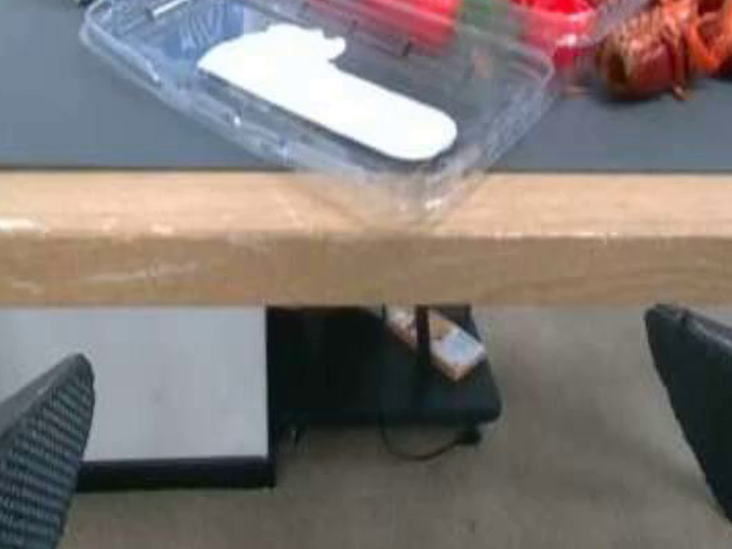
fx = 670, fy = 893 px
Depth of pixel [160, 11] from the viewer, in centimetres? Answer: Close to 31.4 centimetres.
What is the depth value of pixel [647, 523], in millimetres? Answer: 1128 millimetres.
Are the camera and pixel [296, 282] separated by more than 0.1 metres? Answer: Yes.
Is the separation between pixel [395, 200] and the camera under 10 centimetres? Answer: No.
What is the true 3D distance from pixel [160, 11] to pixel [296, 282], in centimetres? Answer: That's roughly 16.3 centimetres.
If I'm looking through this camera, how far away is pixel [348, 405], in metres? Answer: It's roughly 1.150 metres from the lens.
